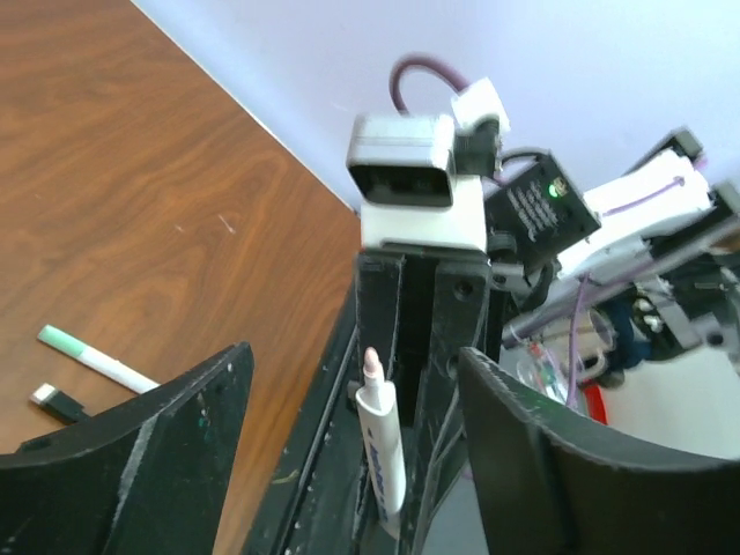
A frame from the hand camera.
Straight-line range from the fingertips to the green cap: 0.288 meters.
